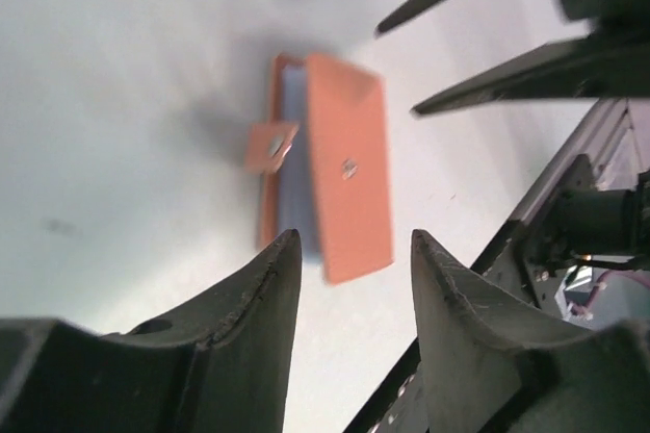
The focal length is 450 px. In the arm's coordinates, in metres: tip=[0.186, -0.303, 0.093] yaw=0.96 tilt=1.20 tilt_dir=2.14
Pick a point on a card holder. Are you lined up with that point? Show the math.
Card holder: pixel (319, 144)
Going straight down, the gripper lands at: (233, 245)
Offset right in the picture ≈ 0.019 m
Offset up in the picture ≈ 0.045 m
Picture right, in the arm's axes = (cos(yaw), sin(yaw)) = (cos(0.96), sin(0.96)) = (0.574, 0.819)
Picture up, in the arm's axes = (-sin(yaw), cos(yaw)) = (-0.819, 0.574)
Move = offset right · picture right + offset up · picture up = 0.019 · (0.574, 0.819) + 0.045 · (-0.819, 0.574) = (-0.026, 0.041) m
Target = tip + move = (0.186, -0.303) + (-0.026, 0.041) = (0.160, -0.262) m
Distance to move = √((-0.026)² + 0.041²) = 0.049 m
Lined up (within 0.02 m)? 0.049 ≥ 0.02, so no
